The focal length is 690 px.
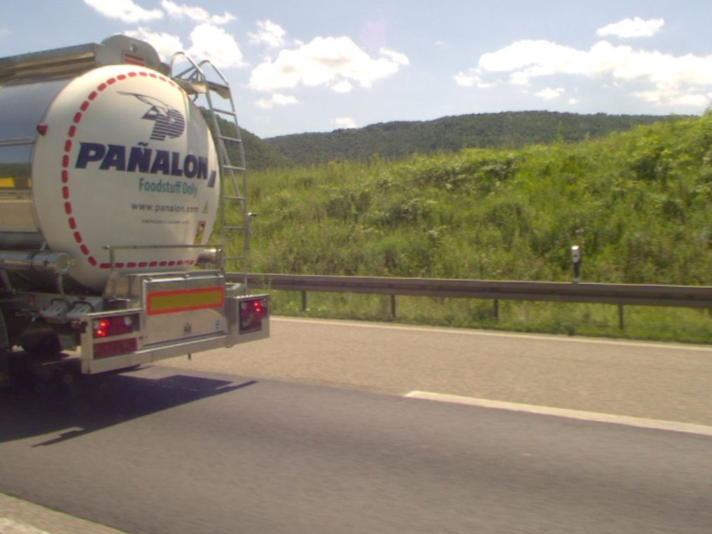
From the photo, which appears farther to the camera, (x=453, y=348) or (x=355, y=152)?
(x=355, y=152)

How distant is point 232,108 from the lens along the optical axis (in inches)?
271

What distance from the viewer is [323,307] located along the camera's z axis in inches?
544

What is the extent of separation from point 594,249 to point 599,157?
3.82 meters

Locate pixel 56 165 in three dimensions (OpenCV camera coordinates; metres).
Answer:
(-2.54, -0.82, 5.67)

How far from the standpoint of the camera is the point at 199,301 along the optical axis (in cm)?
588

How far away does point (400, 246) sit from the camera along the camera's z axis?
1665 cm

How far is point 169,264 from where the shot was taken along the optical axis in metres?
6.13

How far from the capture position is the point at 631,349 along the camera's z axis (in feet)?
31.6

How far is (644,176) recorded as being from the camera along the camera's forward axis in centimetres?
1608

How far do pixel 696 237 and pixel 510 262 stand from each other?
363cm

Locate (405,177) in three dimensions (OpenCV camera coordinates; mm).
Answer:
(1380, -2444, 19380)

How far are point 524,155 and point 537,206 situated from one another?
2937 mm

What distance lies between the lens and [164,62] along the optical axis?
6112mm

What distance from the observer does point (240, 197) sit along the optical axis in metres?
6.83

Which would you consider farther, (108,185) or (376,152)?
(376,152)

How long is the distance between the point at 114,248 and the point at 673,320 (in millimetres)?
8870

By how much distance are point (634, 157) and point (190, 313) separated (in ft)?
46.1

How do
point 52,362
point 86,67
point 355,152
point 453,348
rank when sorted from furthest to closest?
point 355,152 > point 453,348 > point 52,362 > point 86,67

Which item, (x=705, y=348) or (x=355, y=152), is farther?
(x=355, y=152)

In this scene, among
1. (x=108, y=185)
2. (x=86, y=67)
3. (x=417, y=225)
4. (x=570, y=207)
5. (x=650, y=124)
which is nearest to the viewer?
(x=108, y=185)

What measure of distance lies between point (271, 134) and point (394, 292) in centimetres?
602

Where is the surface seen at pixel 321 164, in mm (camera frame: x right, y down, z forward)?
(-1199, -3398, 23342)
